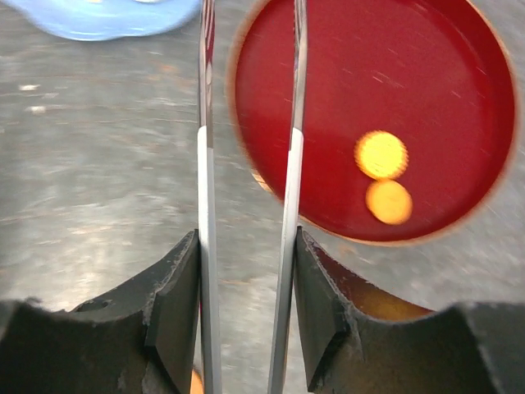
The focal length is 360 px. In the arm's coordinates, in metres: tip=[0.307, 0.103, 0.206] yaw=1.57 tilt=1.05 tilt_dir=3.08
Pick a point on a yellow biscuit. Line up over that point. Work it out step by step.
Yellow biscuit: pixel (381, 149)
Where the gripper would land: (232, 248)
Error right in the picture ≈ 0.148 m
Error up in the picture ≈ 0.097 m
Picture right, in the arm's axes = (cos(yaw), sin(yaw)) = (cos(1.57), sin(1.57)) = (0.001, 1.000)
Picture up, in the arm's axes = (-sin(yaw), cos(yaw)) = (-1.000, 0.001)
Move = error right × picture right + error up × picture up = 0.148 × (0.001, 1.000) + 0.097 × (-1.000, 0.001) = (-0.097, 0.148) m
Target = tip + move = (0.307, 0.103) + (-0.097, 0.148) = (0.210, 0.251) m
Length of the move = √((-0.097)² + 0.148²) = 0.177 m
Lined up to begin with (within 0.02 m)? 0.177 ≥ 0.02, so no
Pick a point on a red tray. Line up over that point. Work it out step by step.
Red tray: pixel (409, 75)
Where the gripper would land: (232, 248)
Error right in the picture ≈ 0.191 m
Error up in the picture ≈ 0.184 m
Picture right, in the arm's axes = (cos(yaw), sin(yaw)) = (cos(1.57), sin(1.57)) = (0.001, 1.000)
Picture up, in the arm's axes = (-sin(yaw), cos(yaw)) = (-1.000, 0.001)
Move = error right × picture right + error up × picture up = 0.191 × (0.001, 1.000) + 0.184 × (-1.000, 0.001) = (-0.184, 0.191) m
Target = tip + move = (0.307, 0.103) + (-0.184, 0.191) = (0.123, 0.294) m
Length of the move = √((-0.184)² + 0.191²) = 0.265 m
Lined up to begin with (within 0.02 m)? 0.265 ≥ 0.02, so no
